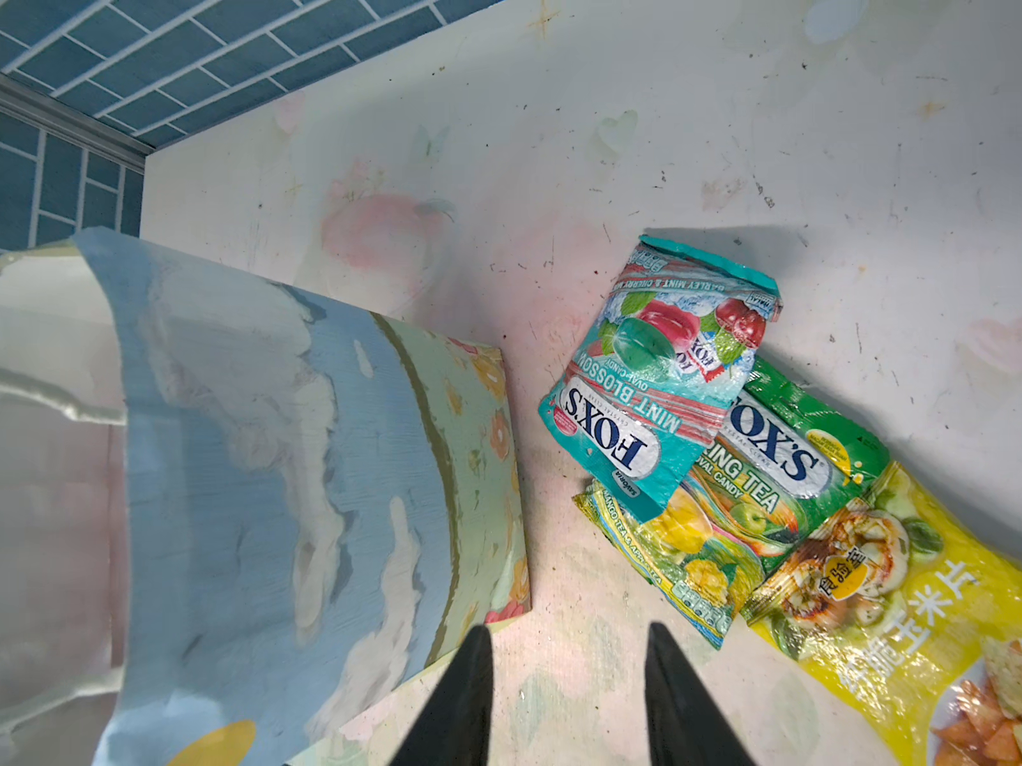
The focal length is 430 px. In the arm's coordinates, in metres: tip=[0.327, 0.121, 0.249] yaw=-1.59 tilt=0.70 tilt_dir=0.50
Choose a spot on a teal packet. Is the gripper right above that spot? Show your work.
Teal packet: pixel (633, 410)
Where the gripper would land: (677, 521)
Offset right in the picture ~ -0.024 m
Offset up in the picture ~ 0.067 m
Picture right, in the arm's axes = (cos(yaw), sin(yaw)) = (cos(-1.59), sin(-1.59)) = (-0.019, -1.000)
Picture up, in the arm's axes = (-sin(yaw), cos(yaw)) = (1.000, -0.019)
Move = offset right * picture right + offset up * picture up = -0.024 * (-0.019, -1.000) + 0.067 * (1.000, -0.019) = (0.067, 0.023) m
Target = tip + move = (0.327, 0.121) + (0.067, 0.023) = (0.394, 0.144) m
Distance to move = sqrt(0.067**2 + 0.023**2) = 0.071 m
Lined up (within 0.02 m)? 0.071 >= 0.02, so no
